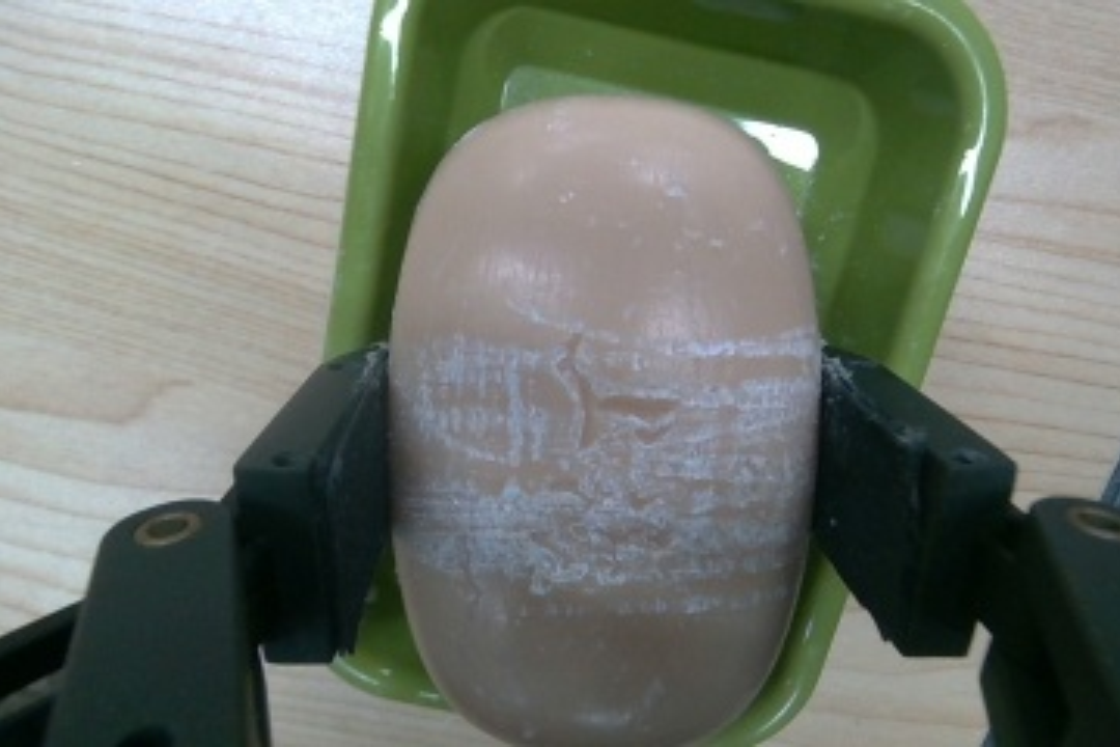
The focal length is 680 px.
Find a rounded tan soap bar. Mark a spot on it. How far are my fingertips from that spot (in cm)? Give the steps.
Where the fingertips would meet: at (609, 412), depth: about 11.2 cm
Rounded tan soap bar: at (605, 331), depth: about 7.2 cm
Forward = object depth - fingertip depth = 7.2 - 11.2 = -4.0 cm
Right of the fingertips: about -0.4 cm
Down from the fingertips: about -1.1 cm
Distance = sqrt(forward^2 + right^2 + down^2) = sqrt((-4.0)^2 + (-0.4)^2 + (-1.1)^2) = 4.2 cm
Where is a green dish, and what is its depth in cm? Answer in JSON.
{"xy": [857, 82], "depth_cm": 12.0}
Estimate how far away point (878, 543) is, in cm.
7.5
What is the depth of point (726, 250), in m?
0.075
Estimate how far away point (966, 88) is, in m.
0.100
